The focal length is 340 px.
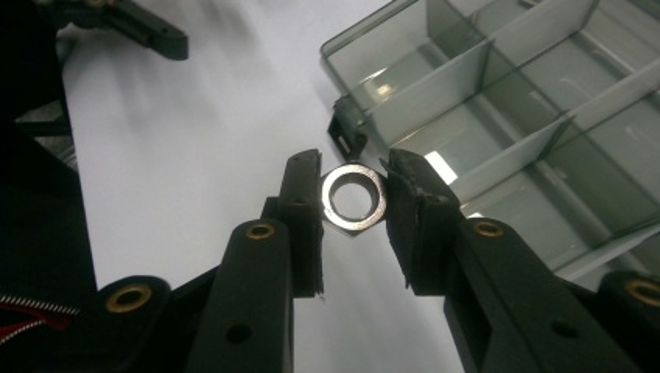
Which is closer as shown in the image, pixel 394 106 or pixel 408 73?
pixel 394 106

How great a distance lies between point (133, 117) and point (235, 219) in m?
0.13

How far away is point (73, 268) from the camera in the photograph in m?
0.24

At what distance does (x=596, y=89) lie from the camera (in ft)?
0.56

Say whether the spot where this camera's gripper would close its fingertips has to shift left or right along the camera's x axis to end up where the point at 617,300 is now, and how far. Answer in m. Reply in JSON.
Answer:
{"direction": "right", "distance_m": 0.040}

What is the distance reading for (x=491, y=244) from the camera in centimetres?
6.8

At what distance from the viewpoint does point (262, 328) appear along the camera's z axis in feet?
0.16

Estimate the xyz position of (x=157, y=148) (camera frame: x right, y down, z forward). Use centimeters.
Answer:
(-12.2, -2.7, 24.1)

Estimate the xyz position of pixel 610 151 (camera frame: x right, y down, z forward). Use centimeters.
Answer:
(13.3, -1.6, 15.8)

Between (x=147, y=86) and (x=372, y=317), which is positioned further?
(x=147, y=86)

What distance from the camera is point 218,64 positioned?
0.25 metres

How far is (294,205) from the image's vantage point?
0.253 ft

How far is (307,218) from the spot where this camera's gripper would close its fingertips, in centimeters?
3.8

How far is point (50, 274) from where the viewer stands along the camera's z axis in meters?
0.23

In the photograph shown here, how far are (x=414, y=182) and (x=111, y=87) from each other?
0.957ft

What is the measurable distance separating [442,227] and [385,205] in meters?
0.02

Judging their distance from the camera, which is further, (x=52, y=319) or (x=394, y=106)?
(x=52, y=319)

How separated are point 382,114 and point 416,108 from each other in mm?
21

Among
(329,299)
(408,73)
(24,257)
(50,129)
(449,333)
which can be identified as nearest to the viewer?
(449,333)

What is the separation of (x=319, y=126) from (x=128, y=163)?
14.6 centimetres

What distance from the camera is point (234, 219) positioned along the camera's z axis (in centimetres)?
20.3

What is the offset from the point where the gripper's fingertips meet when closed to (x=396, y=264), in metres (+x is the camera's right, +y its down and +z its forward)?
(0.024, 0.033, 0.056)

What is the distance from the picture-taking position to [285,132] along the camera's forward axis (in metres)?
0.21

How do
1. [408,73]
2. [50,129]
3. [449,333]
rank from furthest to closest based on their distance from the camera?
[50,129] → [408,73] → [449,333]

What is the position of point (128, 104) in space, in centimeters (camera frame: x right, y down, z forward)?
(-15.8, -6.4, 26.5)

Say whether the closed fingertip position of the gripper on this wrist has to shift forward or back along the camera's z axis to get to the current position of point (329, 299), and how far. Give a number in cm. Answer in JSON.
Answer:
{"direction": "forward", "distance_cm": 6.0}

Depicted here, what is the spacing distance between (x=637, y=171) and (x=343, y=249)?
141mm
